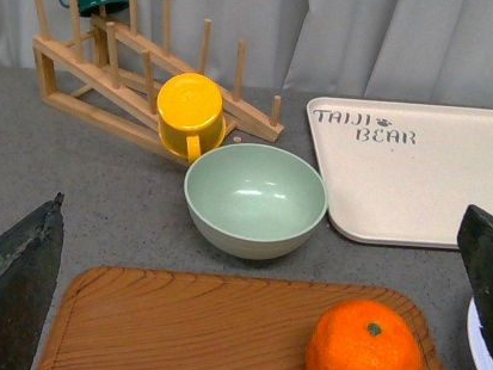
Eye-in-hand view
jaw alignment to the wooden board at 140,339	7 centimeters to the left; 26 centimeters down.
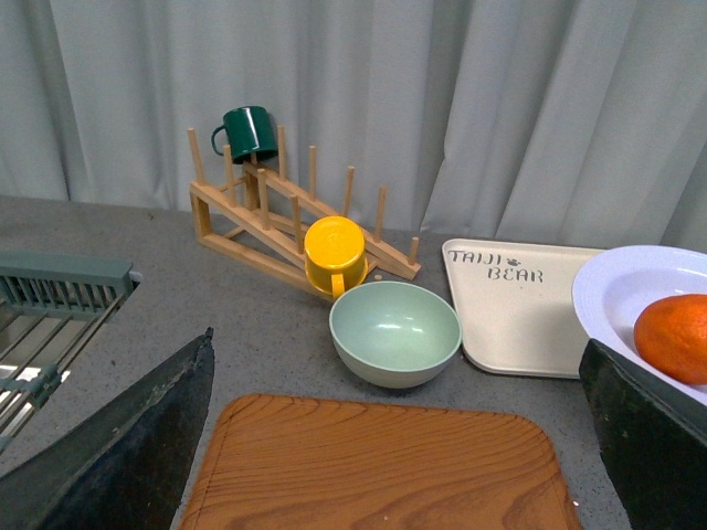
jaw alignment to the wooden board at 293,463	6 centimeters to the left; 26 centimeters down.
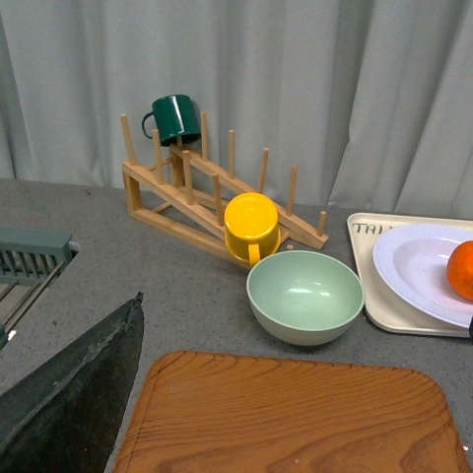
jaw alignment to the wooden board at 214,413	6 centimeters to the left; 26 centimeters down.
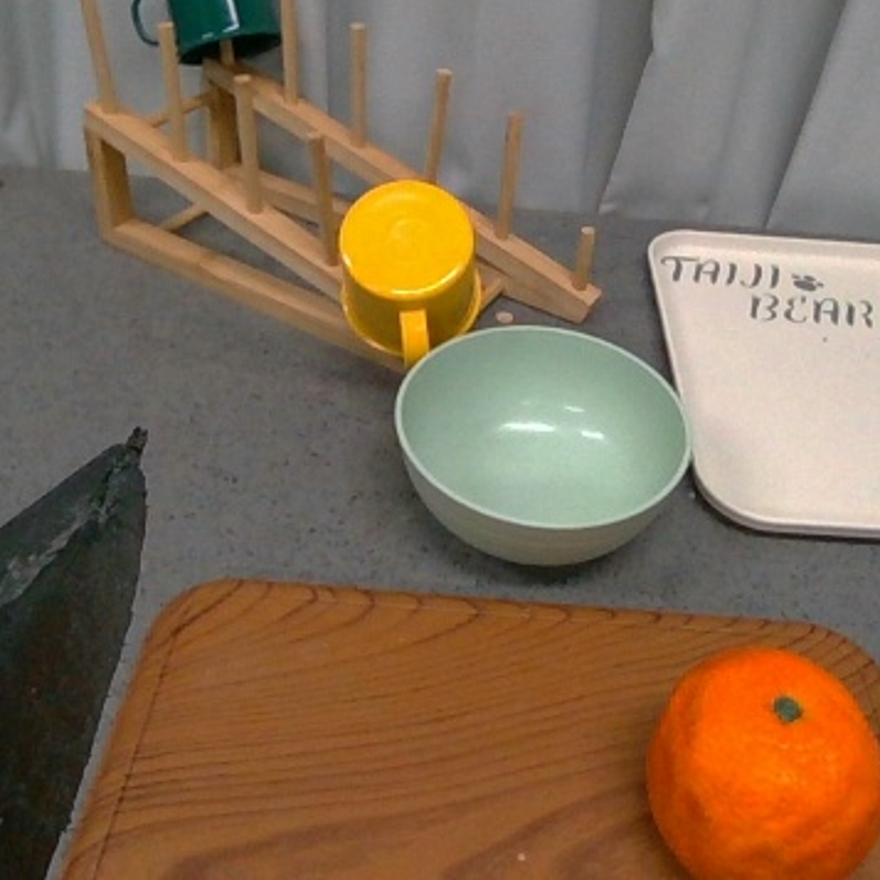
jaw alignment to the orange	8 centimeters to the right; 20 centimeters down.
